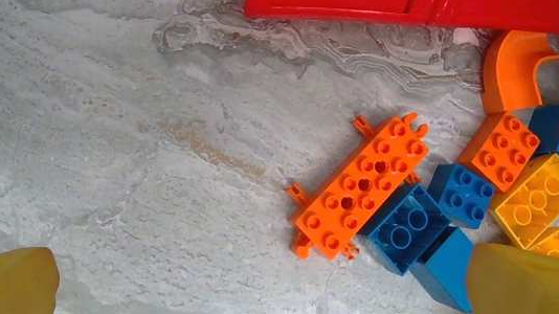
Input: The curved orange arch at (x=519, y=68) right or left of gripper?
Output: right
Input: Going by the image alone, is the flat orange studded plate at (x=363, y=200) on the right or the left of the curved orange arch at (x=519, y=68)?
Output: left
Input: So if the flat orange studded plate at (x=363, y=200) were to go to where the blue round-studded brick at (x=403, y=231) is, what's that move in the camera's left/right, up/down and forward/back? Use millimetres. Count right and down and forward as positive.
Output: +25, +20, +3
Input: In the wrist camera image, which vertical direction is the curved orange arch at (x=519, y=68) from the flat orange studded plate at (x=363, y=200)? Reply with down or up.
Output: up
